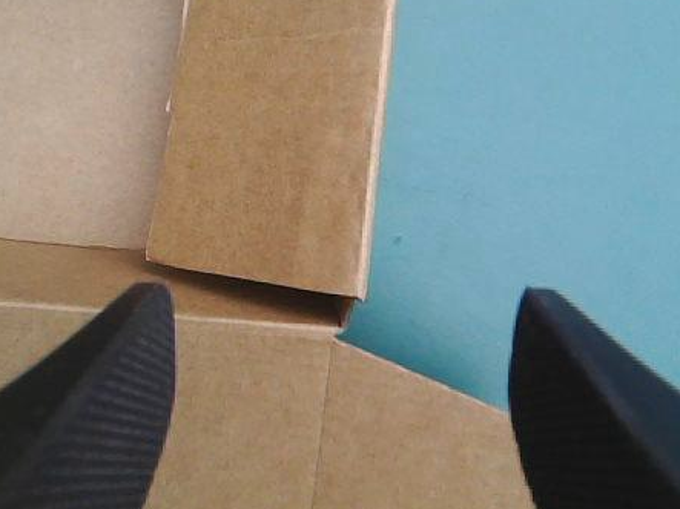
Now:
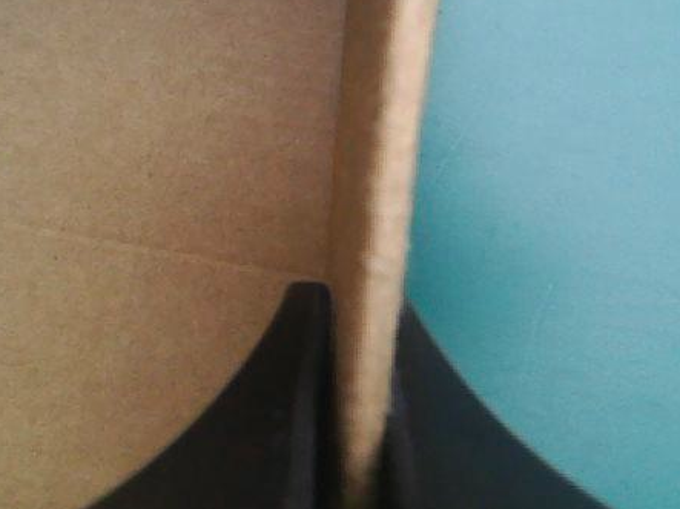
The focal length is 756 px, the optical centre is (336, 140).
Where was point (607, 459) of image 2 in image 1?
hidden
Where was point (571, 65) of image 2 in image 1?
out of view
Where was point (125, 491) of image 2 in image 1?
on the gripper
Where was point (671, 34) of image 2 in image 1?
out of view
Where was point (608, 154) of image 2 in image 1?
hidden
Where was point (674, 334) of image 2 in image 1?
[386, 147]
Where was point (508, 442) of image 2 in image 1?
on the gripper
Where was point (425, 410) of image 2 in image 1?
on the gripper
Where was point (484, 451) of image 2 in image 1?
on the gripper
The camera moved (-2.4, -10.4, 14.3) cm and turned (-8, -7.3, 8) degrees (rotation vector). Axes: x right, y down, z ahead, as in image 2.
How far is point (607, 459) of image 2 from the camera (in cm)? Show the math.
In image 1: hidden, so can't triangulate
Estimated depth ≈ 20.2 cm
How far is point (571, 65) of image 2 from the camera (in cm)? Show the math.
In image 1: out of view, so can't triangulate
Estimated depth ≈ 20.7 cm
